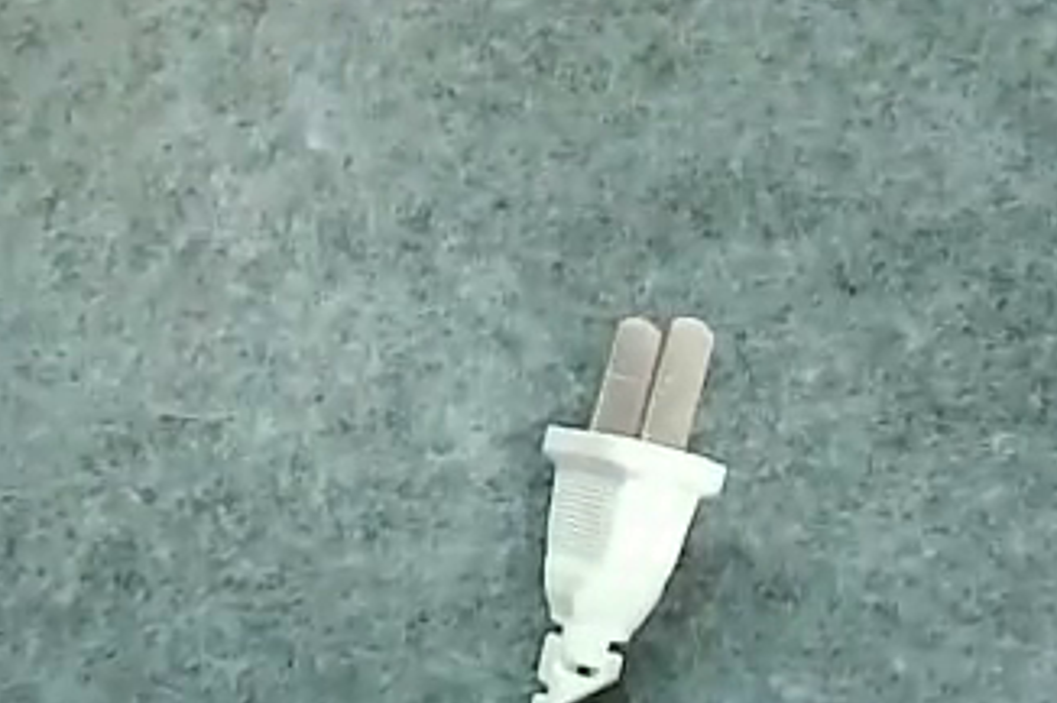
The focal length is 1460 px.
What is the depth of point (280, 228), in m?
0.196
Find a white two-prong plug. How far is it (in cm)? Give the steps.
Pixel: (627, 477)
Endpoints: (624, 644), (643, 318)
Size in the image = √((643 − 624)² + (644 − 318)²) = 327 px
Actual size ≈ 4.0 cm
Depth = focal length × actual size / size in the image = 1460 × 4.0 / 327 = 17.9 cm
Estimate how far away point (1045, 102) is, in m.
0.186
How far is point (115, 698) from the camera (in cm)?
18.6
